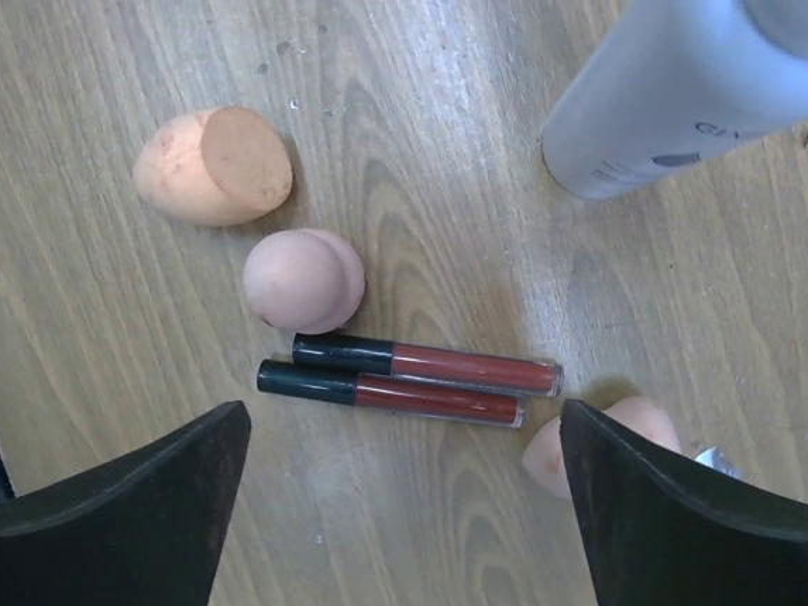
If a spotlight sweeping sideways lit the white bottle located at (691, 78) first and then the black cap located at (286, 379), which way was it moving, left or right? left
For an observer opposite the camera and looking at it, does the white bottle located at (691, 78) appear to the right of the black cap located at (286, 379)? no
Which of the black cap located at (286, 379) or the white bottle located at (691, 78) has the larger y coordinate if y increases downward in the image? the black cap
